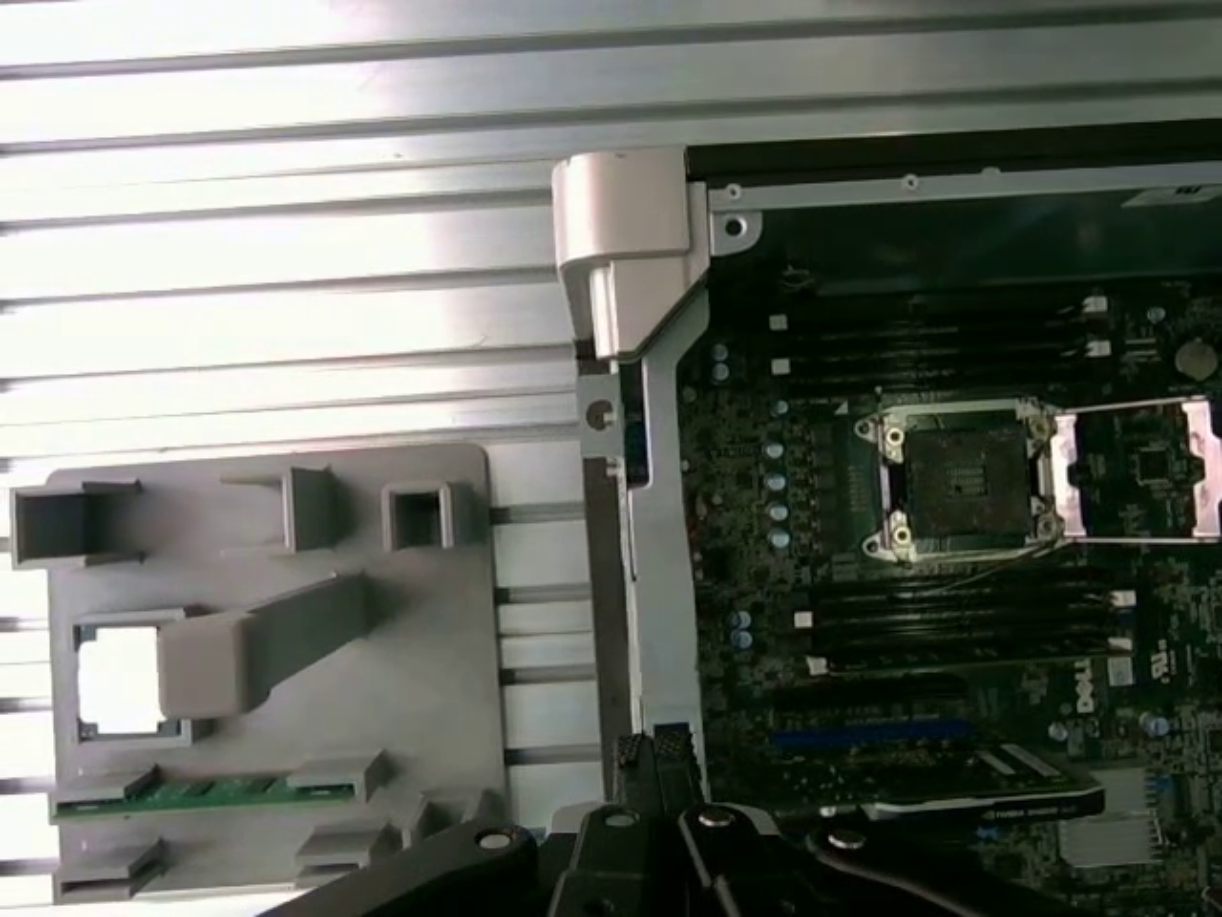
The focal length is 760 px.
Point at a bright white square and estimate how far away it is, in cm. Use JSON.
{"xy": [119, 679], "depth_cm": 35.2}
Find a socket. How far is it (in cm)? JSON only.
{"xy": [949, 480], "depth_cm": 35.5}
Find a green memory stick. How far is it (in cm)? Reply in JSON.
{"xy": [209, 789], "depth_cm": 35.2}
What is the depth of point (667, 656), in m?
0.205
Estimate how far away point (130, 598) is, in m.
0.368
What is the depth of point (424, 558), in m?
0.371
